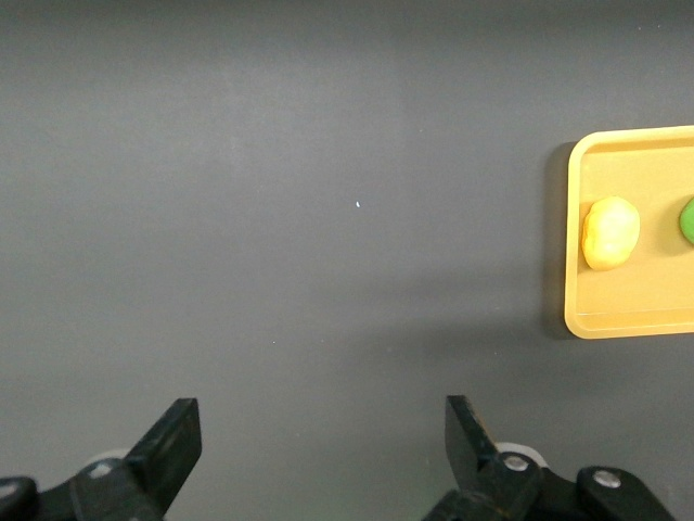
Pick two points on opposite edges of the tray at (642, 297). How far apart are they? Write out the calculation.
Real size ~ 25.9 cm
Opposite edges: (629, 130), (629, 335)
Apparent size = 335 - 130 = 205 px
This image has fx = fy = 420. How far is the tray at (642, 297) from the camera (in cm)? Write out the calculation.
Distance from the camera = focal length * real size / apparent size = 420 * 25.9 / 205 = 53.1 cm
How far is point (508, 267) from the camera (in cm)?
55.1
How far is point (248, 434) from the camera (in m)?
0.59
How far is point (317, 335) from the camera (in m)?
0.57
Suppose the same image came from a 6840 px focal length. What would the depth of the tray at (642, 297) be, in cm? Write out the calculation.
Distance from the camera = focal length * real size / apparent size = 6840 * 25.9 / 205 = 864.2 cm
